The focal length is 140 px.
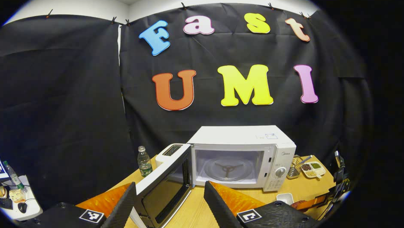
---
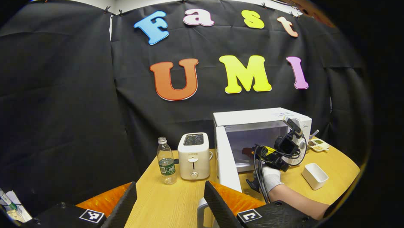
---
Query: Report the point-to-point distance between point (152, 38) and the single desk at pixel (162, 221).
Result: Around 1.087 m, point to point.
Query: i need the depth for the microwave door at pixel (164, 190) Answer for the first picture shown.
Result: Somewhere near 0.308 m.
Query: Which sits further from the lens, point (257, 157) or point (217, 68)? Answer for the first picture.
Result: Probably point (217, 68).
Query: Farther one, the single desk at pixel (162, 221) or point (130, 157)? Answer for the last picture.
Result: That's point (130, 157).
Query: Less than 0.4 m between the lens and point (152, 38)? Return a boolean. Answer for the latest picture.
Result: false
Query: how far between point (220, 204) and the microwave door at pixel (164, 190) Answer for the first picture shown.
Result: Straight line: 0.285 m.
